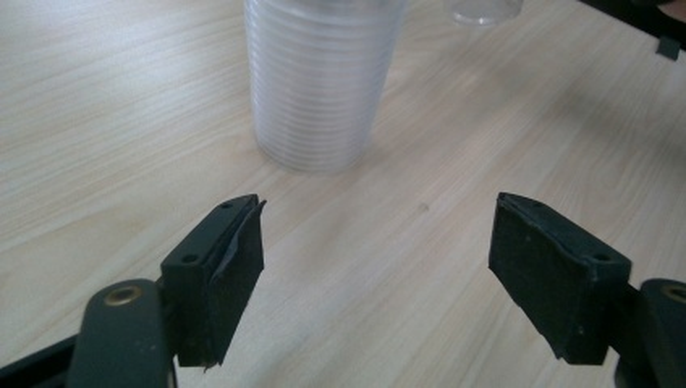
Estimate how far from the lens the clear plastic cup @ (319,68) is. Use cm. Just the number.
14.6
